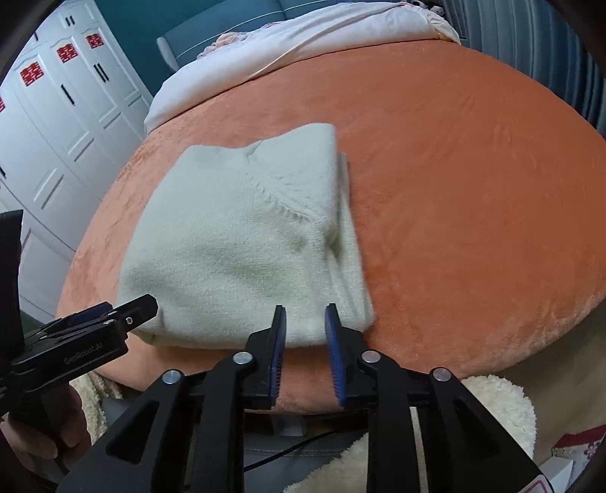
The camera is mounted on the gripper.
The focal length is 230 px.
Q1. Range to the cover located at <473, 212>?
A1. The depth is 0.189 metres.

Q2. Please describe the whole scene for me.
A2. This is a bedroom seen through a wide-angle camera, with a bed covered in soft orange fabric and a pale folded knit on top of it. White bedding is bunched near a blue-grey headboard, and white cabinets with red paper decorations stand on the left. Black gripper parts reach in from the bottom, and a hand is partly visible at the lower left.

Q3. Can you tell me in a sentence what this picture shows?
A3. A folded, pale knitted garment lies on an orange bed, with black gripper jaws in the foreground.

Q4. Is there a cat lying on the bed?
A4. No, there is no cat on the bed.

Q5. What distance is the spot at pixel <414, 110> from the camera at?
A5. About 0.313 metres from the camera.

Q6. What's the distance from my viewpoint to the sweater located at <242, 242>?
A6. Approximately 0.166 metres.

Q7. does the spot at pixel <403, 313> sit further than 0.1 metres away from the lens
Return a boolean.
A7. True

